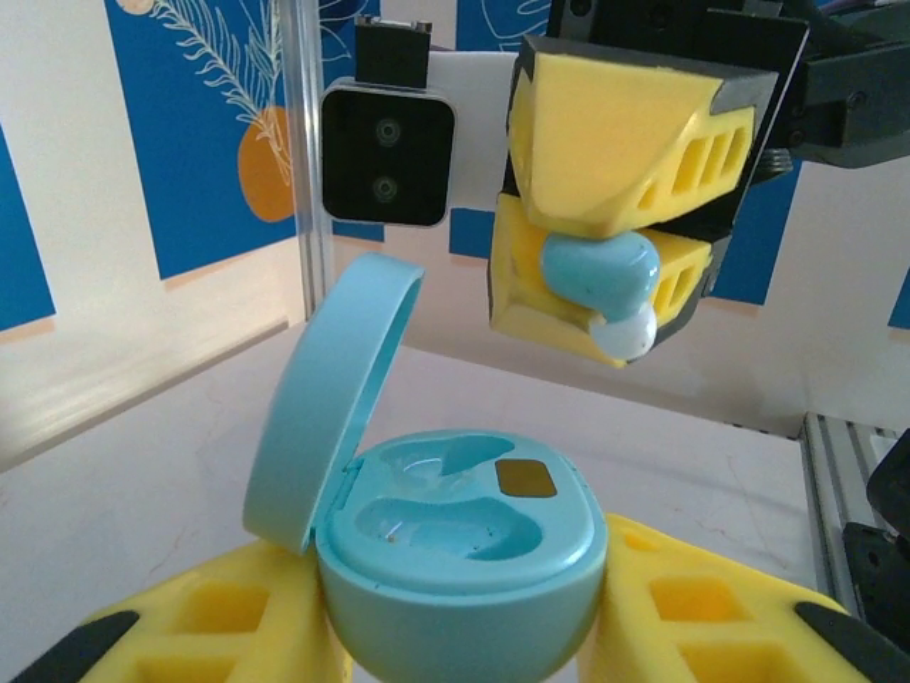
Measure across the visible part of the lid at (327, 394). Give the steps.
True size: about 4.1 cm
Opposite edges: (266, 539), (385, 257)
Size in pixels = sqrt((385 - 266)^2 + (539 - 257)^2) = 306 px
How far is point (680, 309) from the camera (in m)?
0.144
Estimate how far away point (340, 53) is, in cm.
78.1
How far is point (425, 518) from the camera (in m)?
0.080
